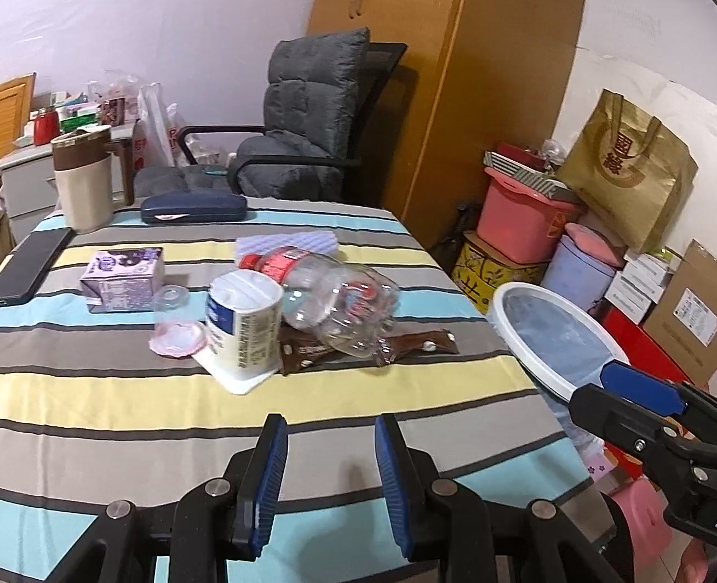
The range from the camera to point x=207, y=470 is 15 centimeters.
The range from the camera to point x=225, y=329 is 19 centimeters.
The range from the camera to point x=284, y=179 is 61 centimeters.
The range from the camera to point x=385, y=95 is 73 centimeters.
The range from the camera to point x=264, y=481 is 7 centimeters.
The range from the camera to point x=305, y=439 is 19 centimeters.
